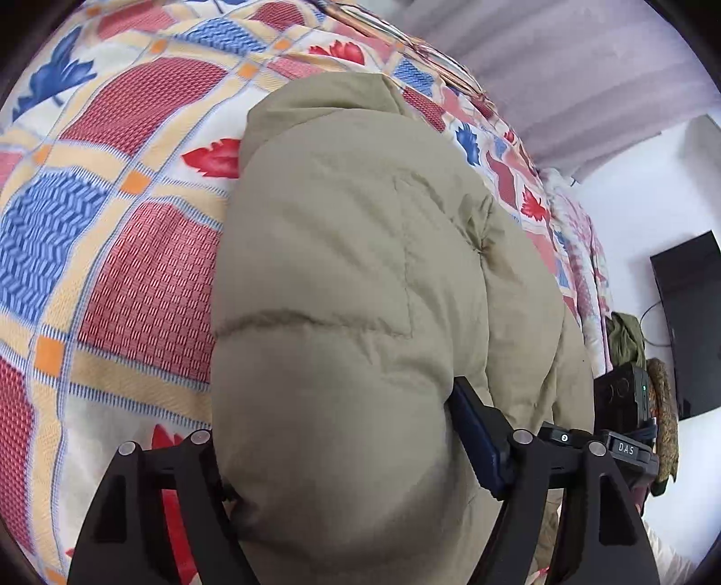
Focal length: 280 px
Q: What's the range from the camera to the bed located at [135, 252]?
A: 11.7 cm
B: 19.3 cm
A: A: 11.7 cm
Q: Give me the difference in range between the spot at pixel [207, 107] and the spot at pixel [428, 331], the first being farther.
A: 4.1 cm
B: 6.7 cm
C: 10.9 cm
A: B: 6.7 cm
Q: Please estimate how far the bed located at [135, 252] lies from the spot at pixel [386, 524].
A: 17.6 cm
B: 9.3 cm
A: A: 17.6 cm
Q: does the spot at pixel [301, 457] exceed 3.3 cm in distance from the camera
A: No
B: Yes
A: B: Yes
